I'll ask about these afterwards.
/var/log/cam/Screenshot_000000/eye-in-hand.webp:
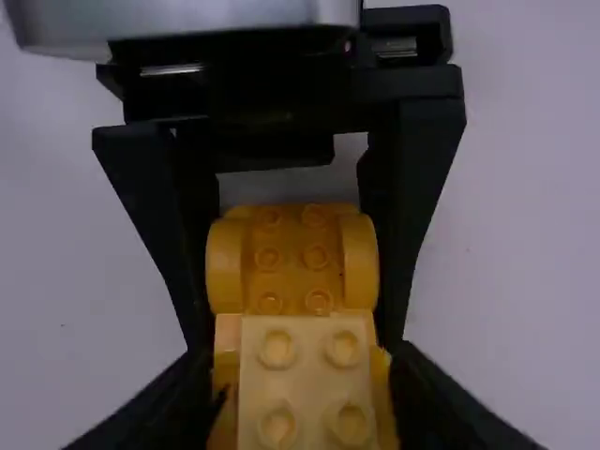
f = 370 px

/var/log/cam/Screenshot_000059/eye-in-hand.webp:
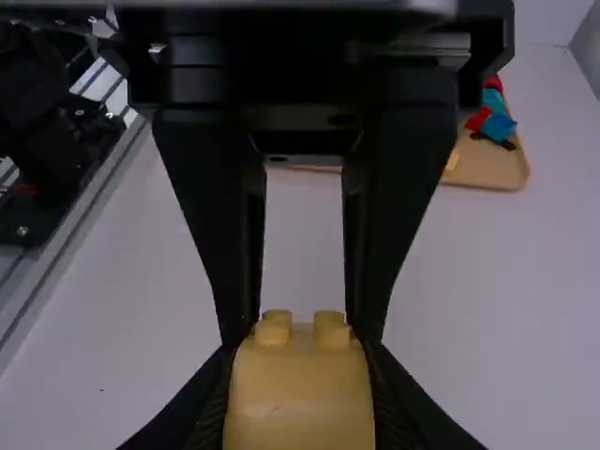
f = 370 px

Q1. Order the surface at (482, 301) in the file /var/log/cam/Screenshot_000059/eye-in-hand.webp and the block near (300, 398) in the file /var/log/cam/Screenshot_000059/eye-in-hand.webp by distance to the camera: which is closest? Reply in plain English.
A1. The block near (300, 398) in the file /var/log/cam/Screenshot_000059/eye-in-hand.webp is the nearer one.

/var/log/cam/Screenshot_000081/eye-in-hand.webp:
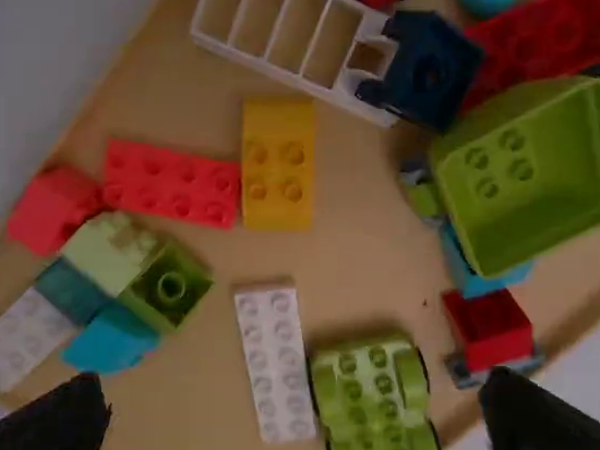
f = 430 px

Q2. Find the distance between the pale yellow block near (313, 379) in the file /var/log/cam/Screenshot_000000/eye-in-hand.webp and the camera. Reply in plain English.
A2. Its depth is about 8.7 centimeters.

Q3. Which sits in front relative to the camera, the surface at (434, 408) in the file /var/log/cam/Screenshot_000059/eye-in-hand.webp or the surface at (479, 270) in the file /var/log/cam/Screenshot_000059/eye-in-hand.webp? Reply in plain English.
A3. The surface at (434, 408) in the file /var/log/cam/Screenshot_000059/eye-in-hand.webp, I think.

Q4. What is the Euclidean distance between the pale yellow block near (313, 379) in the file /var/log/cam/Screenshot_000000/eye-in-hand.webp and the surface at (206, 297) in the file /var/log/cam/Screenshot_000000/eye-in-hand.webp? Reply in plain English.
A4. Somewhere around 4.5 centimeters.

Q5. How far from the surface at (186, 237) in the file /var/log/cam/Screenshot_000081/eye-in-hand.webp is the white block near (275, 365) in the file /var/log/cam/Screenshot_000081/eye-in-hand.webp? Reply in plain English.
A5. 8.6 centimeters or so.

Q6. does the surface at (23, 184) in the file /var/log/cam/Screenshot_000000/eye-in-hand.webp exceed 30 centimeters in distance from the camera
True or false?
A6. False

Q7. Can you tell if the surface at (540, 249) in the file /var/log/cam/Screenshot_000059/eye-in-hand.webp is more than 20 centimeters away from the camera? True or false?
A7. True

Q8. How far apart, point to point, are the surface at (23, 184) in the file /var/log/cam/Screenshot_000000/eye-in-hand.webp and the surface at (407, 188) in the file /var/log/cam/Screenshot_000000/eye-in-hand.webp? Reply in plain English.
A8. 18.3 centimeters

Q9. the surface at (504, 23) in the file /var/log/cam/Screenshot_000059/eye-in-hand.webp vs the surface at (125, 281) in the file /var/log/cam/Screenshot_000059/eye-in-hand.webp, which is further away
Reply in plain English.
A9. The surface at (125, 281) in the file /var/log/cam/Screenshot_000059/eye-in-hand.webp is further.

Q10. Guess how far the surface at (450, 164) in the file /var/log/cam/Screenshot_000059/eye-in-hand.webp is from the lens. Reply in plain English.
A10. 45.7 centimeters.

